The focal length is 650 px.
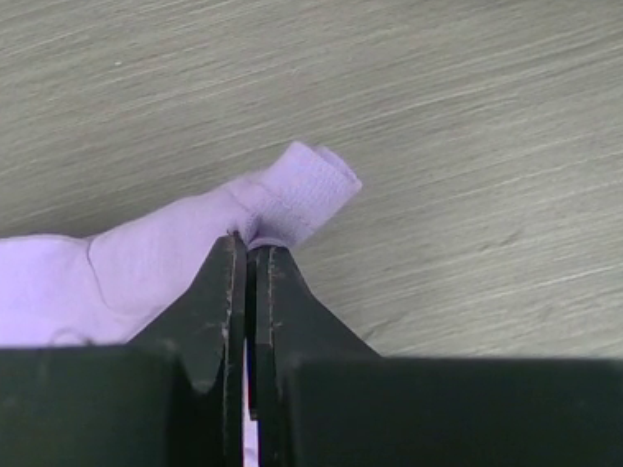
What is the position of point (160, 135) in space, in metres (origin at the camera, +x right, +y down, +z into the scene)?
(-0.104, -0.067, 0.434)

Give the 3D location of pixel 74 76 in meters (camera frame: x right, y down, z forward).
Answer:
(-0.167, -0.111, 0.437)

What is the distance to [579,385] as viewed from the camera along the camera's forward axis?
35 mm

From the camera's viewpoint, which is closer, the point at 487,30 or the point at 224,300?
the point at 224,300

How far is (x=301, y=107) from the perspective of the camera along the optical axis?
43.0 cm

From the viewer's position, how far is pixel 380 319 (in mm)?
424

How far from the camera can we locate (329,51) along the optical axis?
0.431 meters

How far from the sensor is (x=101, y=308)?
1.182ft

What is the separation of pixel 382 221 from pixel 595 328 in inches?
5.80

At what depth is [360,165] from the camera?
42.8 cm

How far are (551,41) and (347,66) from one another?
0.442 ft

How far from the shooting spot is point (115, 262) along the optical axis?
0.349 meters

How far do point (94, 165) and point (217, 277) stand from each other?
0.350m

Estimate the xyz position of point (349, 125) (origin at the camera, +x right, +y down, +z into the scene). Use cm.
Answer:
(2.5, -7.2, 42.9)

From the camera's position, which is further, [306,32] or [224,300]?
[306,32]

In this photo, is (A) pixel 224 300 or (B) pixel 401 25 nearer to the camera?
(A) pixel 224 300

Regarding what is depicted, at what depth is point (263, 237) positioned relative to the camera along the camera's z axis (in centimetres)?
14.4

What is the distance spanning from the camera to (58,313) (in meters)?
0.363

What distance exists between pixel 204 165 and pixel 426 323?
178mm

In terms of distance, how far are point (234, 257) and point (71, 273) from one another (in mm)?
262

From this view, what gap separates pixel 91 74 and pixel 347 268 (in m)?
0.223
